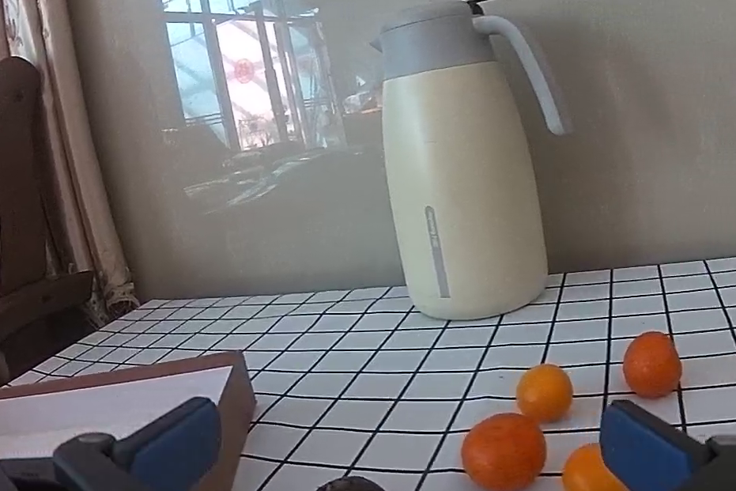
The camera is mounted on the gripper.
Operator: To push the box at pixel (20, 421) off the nearer of the photo's left and right edges, which side of it do I poke, right or left?
Robot: right
Operator: If x were measured rightward from the left edge, which of the box at pixel (20, 421) and the image centre would have the higher x, the object or the centre?
Robot: the centre
Operator: To push the small orange at pixel (503, 451) off the farther of the photo's left and right edges, which side of it do I poke, right or left?
Robot: right
Operator: If I tell someone to run a cable straight from the camera to one object, which needs more cable, the small orange at pixel (503, 451) or the jug?
Robot: the jug
